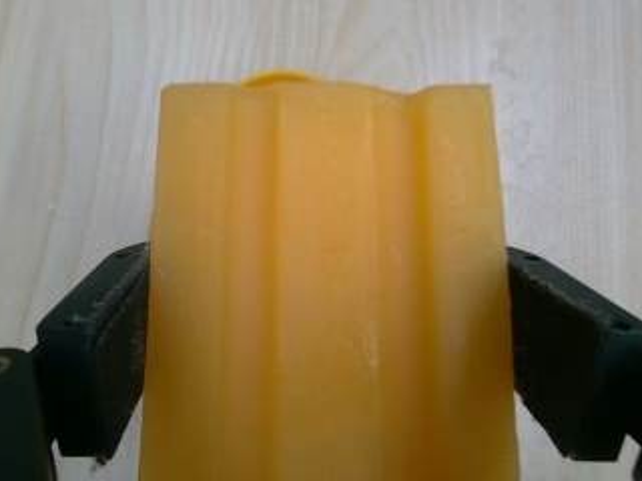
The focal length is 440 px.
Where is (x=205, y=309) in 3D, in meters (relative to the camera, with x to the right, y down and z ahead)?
(-0.019, 0.012, 0.072)

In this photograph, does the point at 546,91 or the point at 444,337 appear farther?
the point at 546,91

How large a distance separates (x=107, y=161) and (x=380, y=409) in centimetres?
15.1

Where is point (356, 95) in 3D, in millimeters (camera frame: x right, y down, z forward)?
(7, -30, 92)

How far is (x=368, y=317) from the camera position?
2.87 inches

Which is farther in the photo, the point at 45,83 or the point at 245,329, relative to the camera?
the point at 45,83

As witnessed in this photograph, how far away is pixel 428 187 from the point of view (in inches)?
3.59

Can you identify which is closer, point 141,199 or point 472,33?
point 141,199

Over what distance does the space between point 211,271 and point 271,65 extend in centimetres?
13.7

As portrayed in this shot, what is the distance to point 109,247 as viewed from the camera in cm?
16.5

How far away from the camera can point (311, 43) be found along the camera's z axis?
18.7 centimetres

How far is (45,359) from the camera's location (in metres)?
0.06

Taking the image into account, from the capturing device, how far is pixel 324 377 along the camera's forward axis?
0.07m

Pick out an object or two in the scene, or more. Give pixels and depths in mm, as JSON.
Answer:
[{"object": "block", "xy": [328, 291], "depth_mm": 72}]

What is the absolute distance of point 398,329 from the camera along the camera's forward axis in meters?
0.07

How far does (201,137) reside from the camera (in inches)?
3.00

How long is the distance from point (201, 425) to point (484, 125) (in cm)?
7.6

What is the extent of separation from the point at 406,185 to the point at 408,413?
0.146 ft
